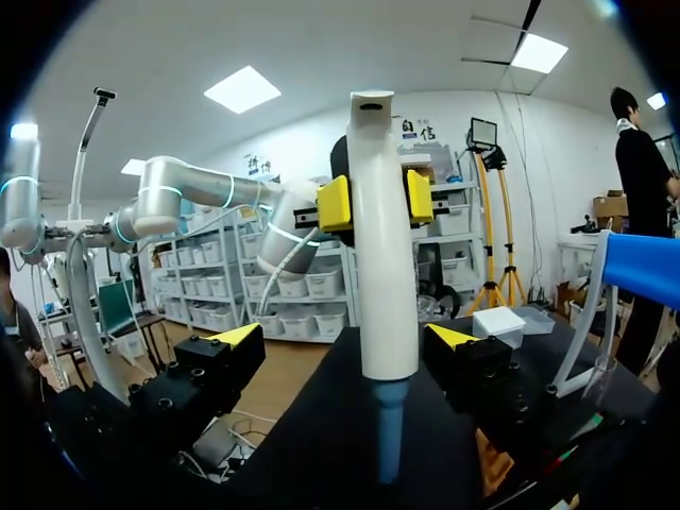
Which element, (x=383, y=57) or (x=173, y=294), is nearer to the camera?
(x=383, y=57)

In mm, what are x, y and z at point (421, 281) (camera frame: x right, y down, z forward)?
(541, 229, 1504)

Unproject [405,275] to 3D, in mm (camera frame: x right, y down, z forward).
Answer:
(22, 10, 78)

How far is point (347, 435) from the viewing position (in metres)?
0.258

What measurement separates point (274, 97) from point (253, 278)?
6.300 feet

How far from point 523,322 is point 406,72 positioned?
2.370 m

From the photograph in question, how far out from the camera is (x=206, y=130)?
7.195ft

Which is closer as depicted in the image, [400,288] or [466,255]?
[400,288]

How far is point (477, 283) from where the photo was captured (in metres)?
1.635

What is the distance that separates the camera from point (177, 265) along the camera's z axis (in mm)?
2571

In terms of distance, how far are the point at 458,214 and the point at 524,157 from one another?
136.6 cm

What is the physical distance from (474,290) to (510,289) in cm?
36.7

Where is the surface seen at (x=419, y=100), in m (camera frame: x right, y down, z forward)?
(0.854, -1.689, 2.054)

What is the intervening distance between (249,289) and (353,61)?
247.1cm

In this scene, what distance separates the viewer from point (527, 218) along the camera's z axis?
182.2 centimetres

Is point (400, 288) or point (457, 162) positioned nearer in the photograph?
point (400, 288)

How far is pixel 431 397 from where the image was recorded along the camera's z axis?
31.4 cm

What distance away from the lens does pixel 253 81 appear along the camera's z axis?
1535mm

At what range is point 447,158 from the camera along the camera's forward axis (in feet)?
6.683

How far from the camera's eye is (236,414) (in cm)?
104.9

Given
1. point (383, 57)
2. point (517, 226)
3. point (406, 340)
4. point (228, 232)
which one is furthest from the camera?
point (228, 232)

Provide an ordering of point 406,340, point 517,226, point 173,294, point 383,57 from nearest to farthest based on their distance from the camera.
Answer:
1. point 406,340
2. point 383,57
3. point 517,226
4. point 173,294

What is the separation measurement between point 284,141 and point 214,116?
975 mm
